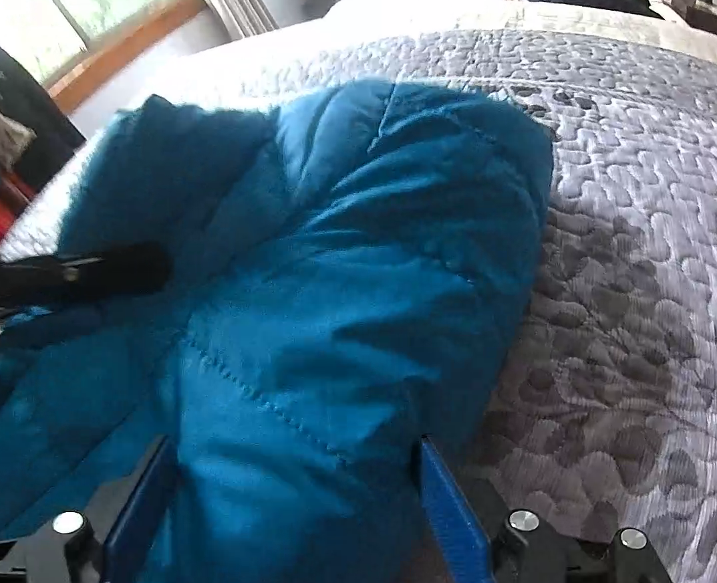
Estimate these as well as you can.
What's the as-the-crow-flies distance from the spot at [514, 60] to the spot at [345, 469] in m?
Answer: Approximately 0.430 metres.
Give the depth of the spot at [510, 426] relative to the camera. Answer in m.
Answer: Around 0.172 metres.
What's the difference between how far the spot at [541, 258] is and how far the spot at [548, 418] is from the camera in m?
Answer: Looks like 0.053 metres.
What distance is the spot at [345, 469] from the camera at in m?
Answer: Around 0.104 metres.
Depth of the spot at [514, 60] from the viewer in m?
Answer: Maybe 0.366 metres.
